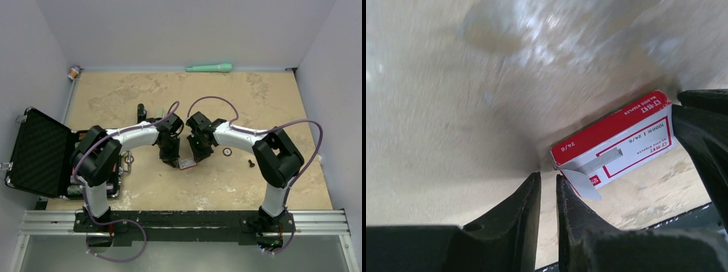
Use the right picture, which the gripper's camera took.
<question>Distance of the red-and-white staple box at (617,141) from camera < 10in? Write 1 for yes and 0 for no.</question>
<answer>1</answer>
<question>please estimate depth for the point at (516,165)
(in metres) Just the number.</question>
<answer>0.143</answer>
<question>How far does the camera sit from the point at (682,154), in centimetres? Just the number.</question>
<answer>19.1</answer>
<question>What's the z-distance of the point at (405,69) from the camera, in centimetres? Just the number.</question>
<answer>9.0</answer>
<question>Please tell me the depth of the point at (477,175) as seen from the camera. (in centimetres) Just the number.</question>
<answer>14.0</answer>
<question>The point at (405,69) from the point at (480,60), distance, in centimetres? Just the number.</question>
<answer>2.7</answer>
